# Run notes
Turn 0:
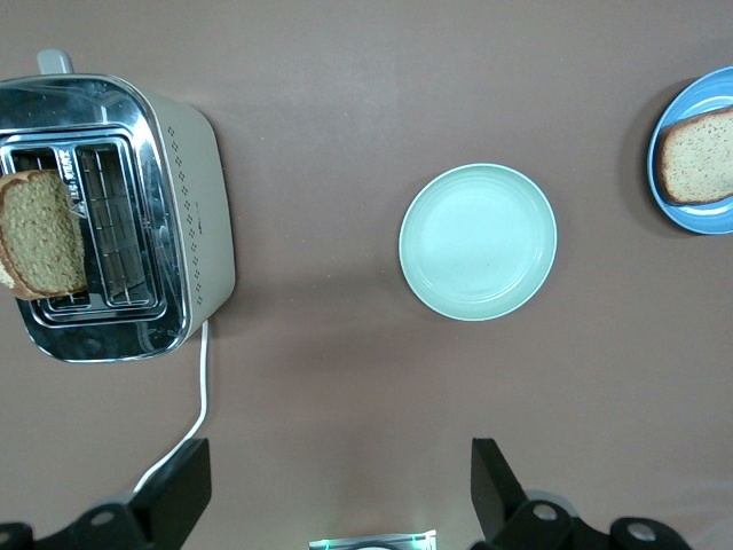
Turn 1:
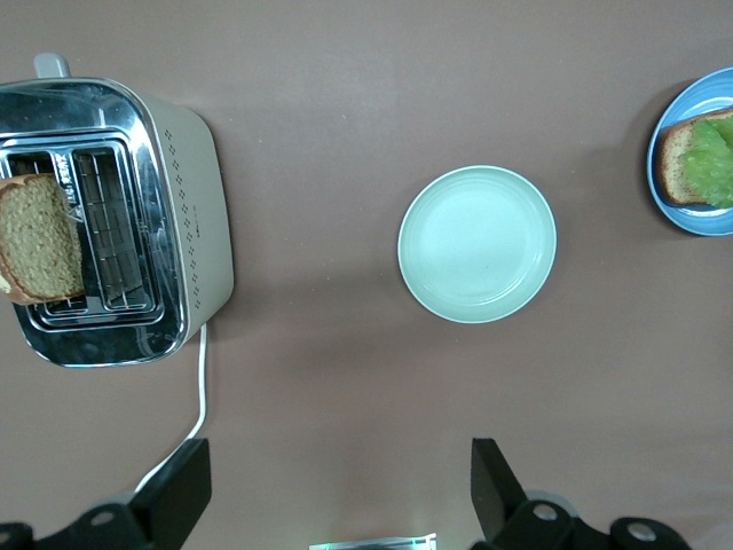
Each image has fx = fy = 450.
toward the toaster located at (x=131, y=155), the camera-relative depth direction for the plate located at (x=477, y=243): closer
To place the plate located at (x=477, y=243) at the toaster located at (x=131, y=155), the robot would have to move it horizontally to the left in the image.
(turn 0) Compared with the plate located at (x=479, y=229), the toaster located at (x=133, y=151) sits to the left in the photo.
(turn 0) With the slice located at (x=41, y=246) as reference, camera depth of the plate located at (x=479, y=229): farther.
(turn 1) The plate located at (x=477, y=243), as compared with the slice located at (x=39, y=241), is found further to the right in the image.
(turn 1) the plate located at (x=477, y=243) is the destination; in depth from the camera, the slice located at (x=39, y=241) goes farther
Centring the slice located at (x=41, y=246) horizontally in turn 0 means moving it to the right.
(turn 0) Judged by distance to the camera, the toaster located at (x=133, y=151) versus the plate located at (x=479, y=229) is closer.
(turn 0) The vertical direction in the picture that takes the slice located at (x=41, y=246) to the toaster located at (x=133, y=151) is up.
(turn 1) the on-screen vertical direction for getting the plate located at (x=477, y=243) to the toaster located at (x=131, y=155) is up
